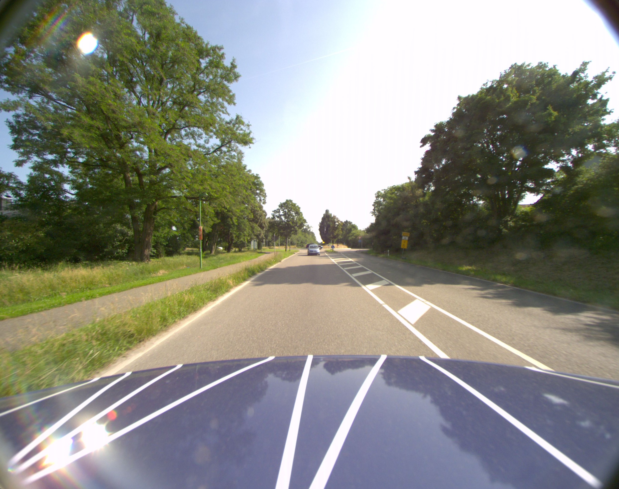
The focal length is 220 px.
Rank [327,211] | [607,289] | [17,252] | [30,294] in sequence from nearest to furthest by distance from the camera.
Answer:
[30,294] → [607,289] → [17,252] → [327,211]

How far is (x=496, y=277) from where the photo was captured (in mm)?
10398

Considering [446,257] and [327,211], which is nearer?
[446,257]

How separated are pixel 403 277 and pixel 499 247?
995 centimetres

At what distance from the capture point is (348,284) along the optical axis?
8856 millimetres

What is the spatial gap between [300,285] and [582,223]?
572 inches

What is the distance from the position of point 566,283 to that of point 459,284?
12.4 feet

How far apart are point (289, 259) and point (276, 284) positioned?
49.7 feet

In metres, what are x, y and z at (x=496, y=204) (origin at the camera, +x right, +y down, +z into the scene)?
(13.04, -3.01, 15.27)

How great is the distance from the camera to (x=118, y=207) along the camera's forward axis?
15188 mm

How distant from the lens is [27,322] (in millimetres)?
5106

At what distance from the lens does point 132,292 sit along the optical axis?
27.0ft

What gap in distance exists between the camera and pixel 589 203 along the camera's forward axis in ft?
36.7

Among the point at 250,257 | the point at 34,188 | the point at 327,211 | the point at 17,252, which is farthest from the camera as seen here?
the point at 327,211

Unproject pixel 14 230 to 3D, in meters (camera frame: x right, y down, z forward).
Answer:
(-16.32, -0.90, 11.96)

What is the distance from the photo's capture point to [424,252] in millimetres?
25250

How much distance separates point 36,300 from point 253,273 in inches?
289

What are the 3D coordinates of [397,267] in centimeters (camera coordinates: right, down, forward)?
(619, 147, 1558)

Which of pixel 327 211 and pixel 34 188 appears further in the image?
pixel 327 211

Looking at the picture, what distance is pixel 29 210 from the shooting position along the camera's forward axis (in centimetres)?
1948

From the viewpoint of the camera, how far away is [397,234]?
3338 cm

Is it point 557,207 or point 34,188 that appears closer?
point 557,207

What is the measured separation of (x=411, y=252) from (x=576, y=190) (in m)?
17.9
